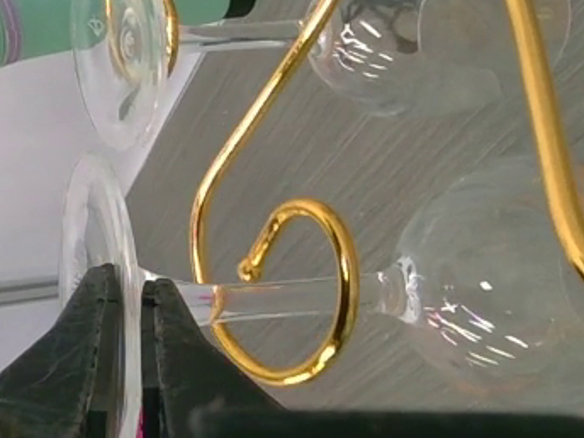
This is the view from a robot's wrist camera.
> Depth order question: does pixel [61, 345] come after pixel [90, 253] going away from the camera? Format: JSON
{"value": false}
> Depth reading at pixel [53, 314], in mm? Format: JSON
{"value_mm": 1093}
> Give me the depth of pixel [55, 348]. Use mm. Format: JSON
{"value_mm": 96}
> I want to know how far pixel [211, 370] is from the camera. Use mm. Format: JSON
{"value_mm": 93}
